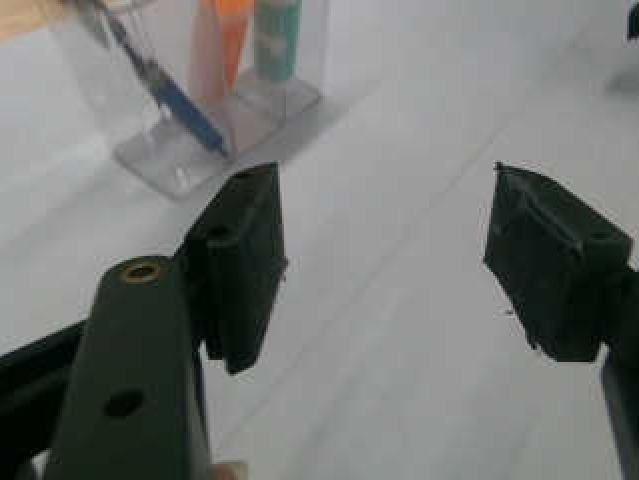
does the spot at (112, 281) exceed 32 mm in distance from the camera yes
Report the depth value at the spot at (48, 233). 221 mm
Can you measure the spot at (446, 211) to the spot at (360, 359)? 99 mm
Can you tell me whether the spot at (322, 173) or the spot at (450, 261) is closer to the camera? the spot at (450, 261)
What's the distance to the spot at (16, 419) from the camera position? 68 mm
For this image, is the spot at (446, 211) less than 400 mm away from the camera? yes
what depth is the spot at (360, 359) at 187 mm
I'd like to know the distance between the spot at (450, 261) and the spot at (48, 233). 198 mm
